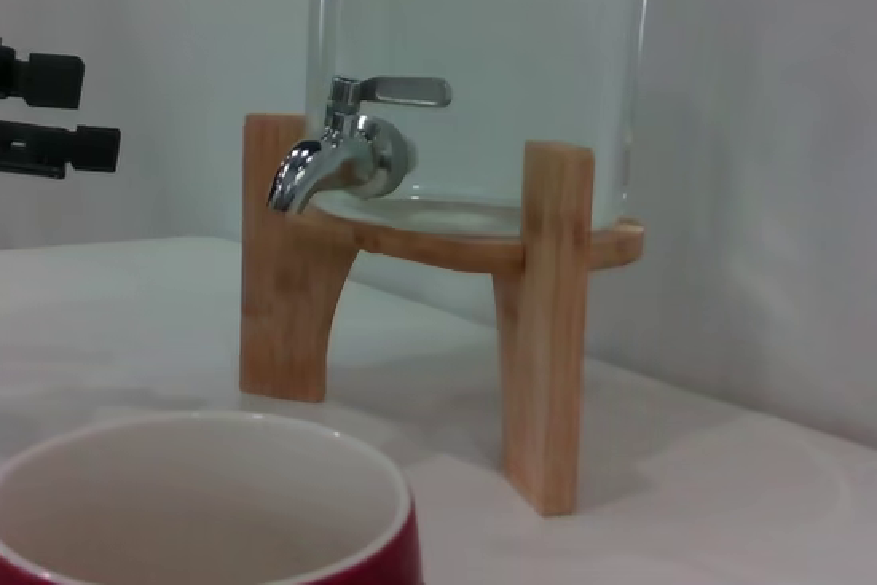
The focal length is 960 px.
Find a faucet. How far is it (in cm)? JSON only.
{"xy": [361, 155], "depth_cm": 40.5}
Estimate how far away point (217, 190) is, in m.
0.930
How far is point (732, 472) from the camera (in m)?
0.463
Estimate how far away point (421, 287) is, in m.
0.768
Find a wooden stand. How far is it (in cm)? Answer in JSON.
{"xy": [297, 257], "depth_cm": 48.8}
